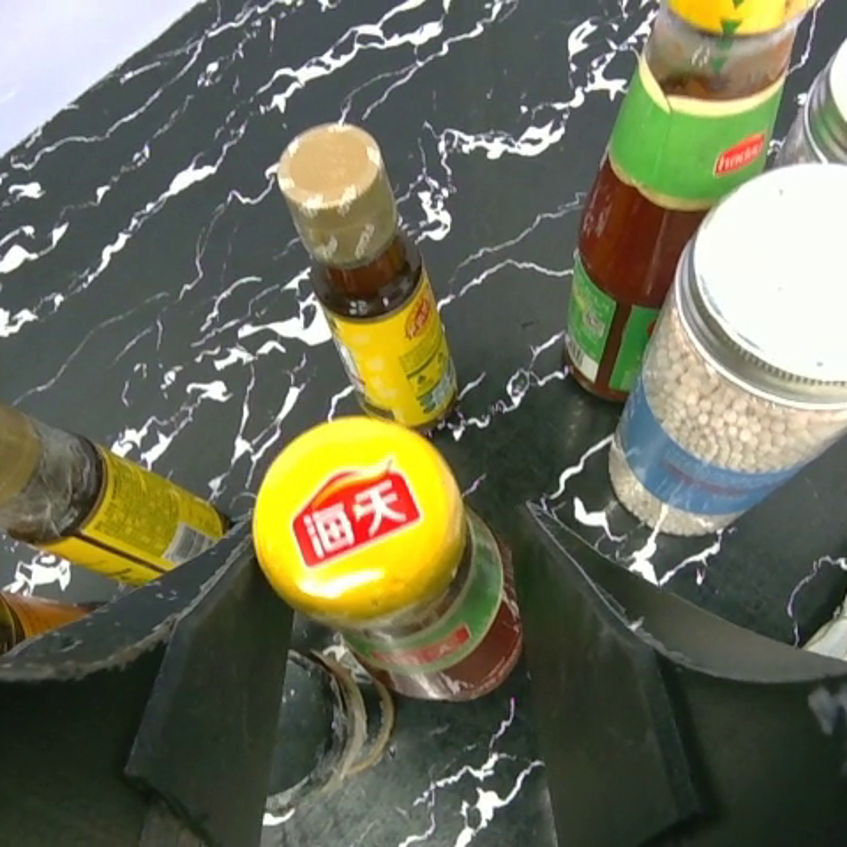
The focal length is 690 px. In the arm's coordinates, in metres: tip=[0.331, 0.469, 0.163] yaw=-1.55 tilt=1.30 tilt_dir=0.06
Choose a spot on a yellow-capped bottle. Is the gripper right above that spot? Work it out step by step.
Yellow-capped bottle: pixel (357, 519)
Spot straight below the gripper: (397, 521)
Gap right in the image ≈ 0.002 m
Gap up in the image ≈ -0.013 m
Image right, in the arm's axes = (cos(yaw), sin(yaw)) = (cos(-1.55), sin(-1.55)) = (0.021, -1.000)
Image up, in the arm's axes = (-sin(yaw), cos(yaw)) = (1.000, 0.021)
Move = gap right · image right + gap up · image up = 0.002 · (0.021, -1.000) + (-0.013) · (1.000, 0.021) = (-0.013, -0.002) m
New position = tip + move = (0.331, 0.469) + (-0.013, -0.002) = (0.318, 0.467) m
Length of the move = √((-0.013)² + (-0.002)²) = 0.013 m
Lined up (within 0.02 m)? 0.013 < 0.02, so yes
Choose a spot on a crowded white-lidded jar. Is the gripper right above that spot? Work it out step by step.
Crowded white-lidded jar: pixel (796, 327)
Spot straight below the gripper: (397, 521)
Gap right in the image ≈ 0.088 m
Gap up in the image ≈ 0.036 m
Image right, in the arm's axes = (cos(yaw), sin(yaw)) = (cos(-1.55), sin(-1.55)) = (0.021, -1.000)
Image up, in the arm's axes = (-sin(yaw), cos(yaw)) = (1.000, 0.021)
Move = gap right · image right + gap up · image up = 0.088 · (0.021, -1.000) + 0.036 · (1.000, 0.021) = (0.038, -0.087) m
New position = tip + move = (0.331, 0.469) + (0.038, -0.087) = (0.369, 0.382) m
Length of the move = √(0.038² + (-0.087)²) = 0.095 m
Lined up (within 0.02 m)? 0.095 ≥ 0.02, so no
